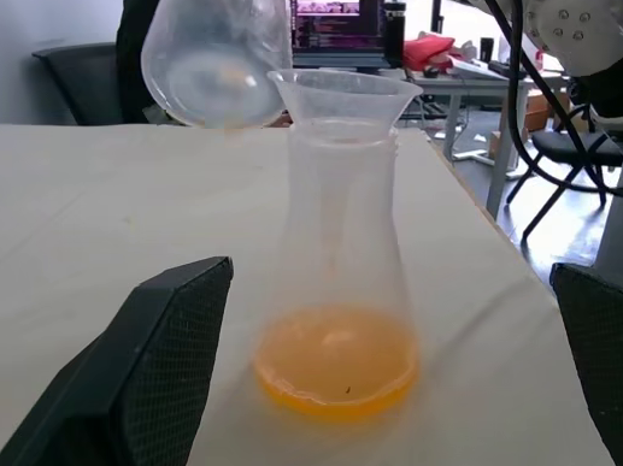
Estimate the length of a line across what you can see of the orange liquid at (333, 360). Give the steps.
Actual size ≈ 8.4 cm
Opposite edges: (257, 354), (417, 368)
Apparent size = √((417 − 257)² + (368 − 354)²) = 161 px
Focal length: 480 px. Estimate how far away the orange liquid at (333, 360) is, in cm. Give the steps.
Distance from the camera = focal length × actual size / apparent size = 480 × 8.4 / 161 = 25.0 cm
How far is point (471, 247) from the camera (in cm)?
38.0
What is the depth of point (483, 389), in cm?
24.0
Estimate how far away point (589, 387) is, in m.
0.086
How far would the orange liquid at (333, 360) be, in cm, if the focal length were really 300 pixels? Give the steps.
Distance from the camera = focal length × actual size / apparent size = 300 × 8.4 / 161 = 15.7 cm
